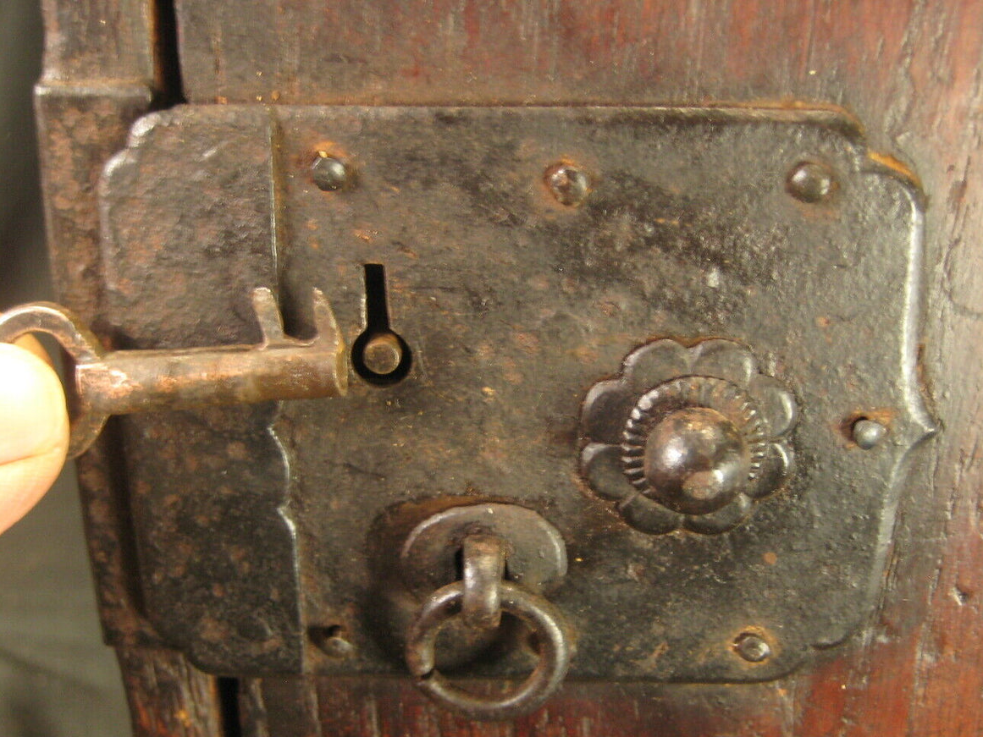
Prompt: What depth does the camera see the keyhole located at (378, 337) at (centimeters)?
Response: That's 16.4 centimeters.

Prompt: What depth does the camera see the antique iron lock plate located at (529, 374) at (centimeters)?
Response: That's 16.4 centimeters.

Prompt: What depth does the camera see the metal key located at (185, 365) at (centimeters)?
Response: That's 15.0 centimeters.

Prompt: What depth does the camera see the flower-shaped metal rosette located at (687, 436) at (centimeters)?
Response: That's 15.4 centimeters.

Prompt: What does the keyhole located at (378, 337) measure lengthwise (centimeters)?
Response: That's around 1.7 centimeters.

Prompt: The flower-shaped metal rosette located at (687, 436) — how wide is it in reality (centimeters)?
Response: Best guess: 3.1 centimeters.

